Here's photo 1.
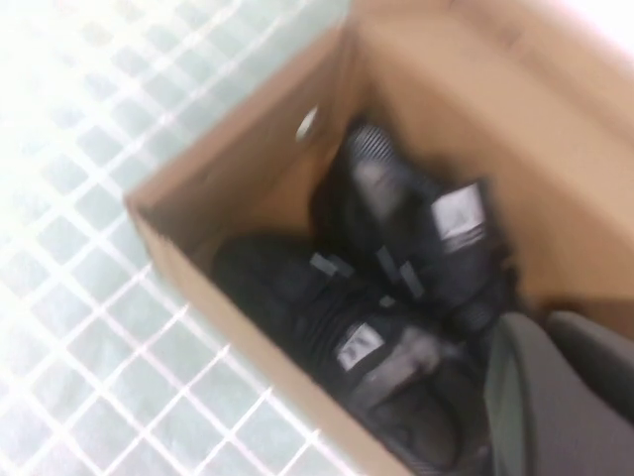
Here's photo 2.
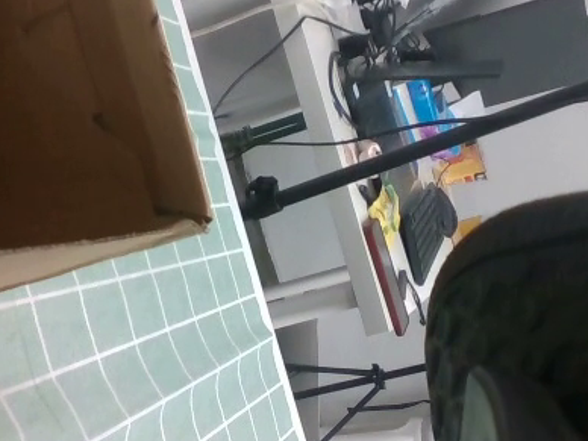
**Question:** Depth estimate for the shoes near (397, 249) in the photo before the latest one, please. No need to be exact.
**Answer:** It's about 44 centimeters away.

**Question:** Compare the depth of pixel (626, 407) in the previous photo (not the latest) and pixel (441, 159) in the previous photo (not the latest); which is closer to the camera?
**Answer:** It's pixel (626, 407) in the previous photo (not the latest).

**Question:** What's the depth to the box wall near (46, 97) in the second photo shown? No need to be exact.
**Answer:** The box wall near (46, 97) in the second photo shown sits about 36 centimeters away.

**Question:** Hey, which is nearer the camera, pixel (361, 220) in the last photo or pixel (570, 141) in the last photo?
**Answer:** Pixel (361, 220) in the last photo, by the look of it.

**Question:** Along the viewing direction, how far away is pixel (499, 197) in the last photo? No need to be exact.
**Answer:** Around 221 centimeters.

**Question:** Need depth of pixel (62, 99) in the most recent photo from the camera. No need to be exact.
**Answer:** The depth is 36 centimeters.

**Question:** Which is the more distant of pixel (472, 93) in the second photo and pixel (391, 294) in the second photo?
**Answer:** I think pixel (472, 93) in the second photo.

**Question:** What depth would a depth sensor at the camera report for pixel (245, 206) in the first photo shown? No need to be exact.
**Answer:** 52 centimeters, roughly.

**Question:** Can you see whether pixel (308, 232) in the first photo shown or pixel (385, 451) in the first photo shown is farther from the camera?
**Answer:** Pixel (308, 232) in the first photo shown is farther.

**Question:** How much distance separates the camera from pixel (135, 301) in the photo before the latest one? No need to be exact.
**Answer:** 51 centimeters from the camera.

